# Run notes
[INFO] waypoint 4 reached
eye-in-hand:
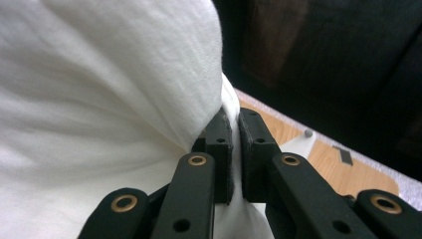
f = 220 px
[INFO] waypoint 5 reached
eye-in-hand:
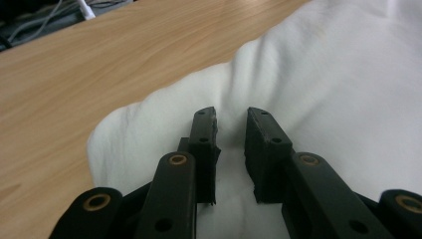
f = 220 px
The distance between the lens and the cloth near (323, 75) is 0.172 m.
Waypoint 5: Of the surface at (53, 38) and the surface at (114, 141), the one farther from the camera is the surface at (53, 38).
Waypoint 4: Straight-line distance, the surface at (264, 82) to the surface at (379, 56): 0.552 m.
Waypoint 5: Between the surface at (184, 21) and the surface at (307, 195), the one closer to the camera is the surface at (307, 195).
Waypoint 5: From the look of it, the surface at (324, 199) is 0.055 m from the camera.
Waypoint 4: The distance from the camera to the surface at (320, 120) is 1.068 m.
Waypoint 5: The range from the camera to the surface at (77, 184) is 0.151 m.
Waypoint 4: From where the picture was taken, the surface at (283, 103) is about 1.193 m away.
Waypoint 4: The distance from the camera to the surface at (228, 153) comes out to 0.080 m.
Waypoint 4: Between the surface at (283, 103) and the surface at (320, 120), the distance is 0.211 m.
